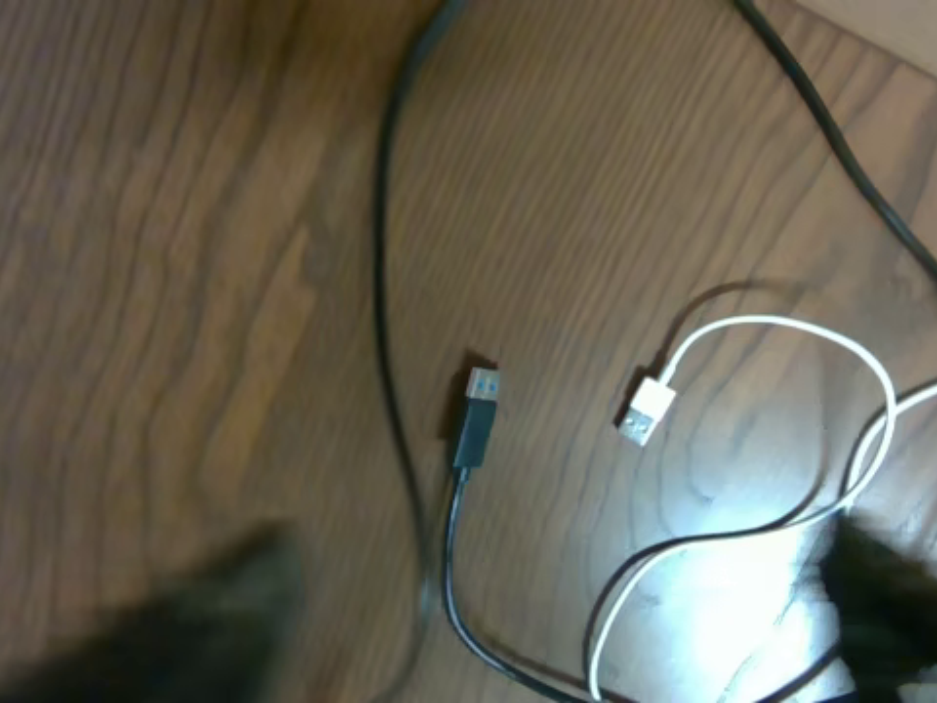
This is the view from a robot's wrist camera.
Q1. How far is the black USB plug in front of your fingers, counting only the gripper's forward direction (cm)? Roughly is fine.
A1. 15

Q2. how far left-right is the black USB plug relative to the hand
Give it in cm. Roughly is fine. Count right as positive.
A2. -2

